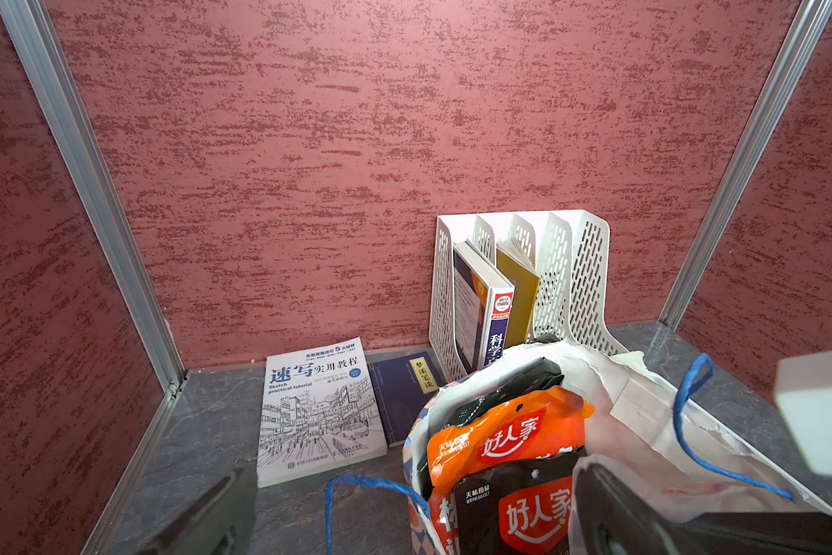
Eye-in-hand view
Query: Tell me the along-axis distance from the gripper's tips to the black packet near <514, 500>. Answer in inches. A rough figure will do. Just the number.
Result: 5
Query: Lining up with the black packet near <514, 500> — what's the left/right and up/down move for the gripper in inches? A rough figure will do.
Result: right by 4; down by 8
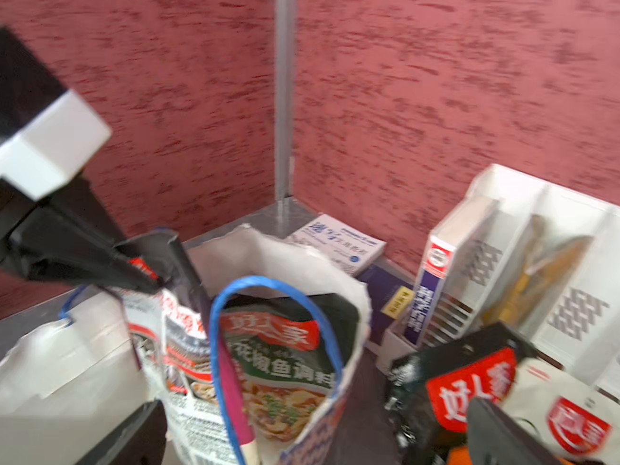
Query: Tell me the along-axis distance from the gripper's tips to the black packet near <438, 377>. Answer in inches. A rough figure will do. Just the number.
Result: 6
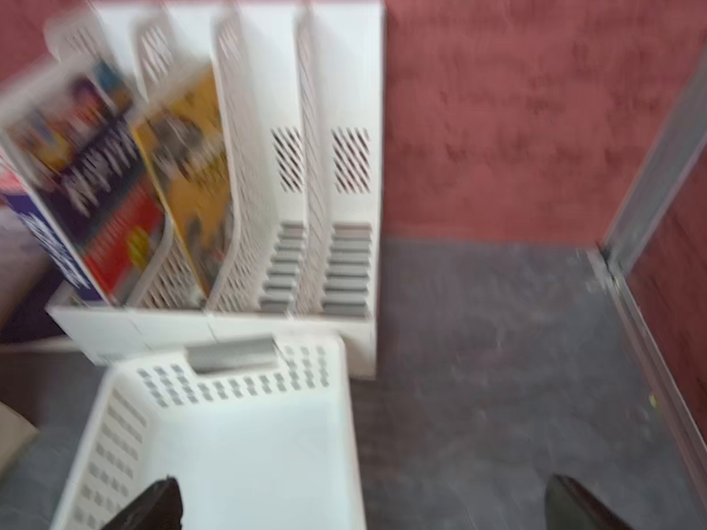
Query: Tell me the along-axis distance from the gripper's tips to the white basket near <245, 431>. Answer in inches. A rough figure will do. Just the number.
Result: 9
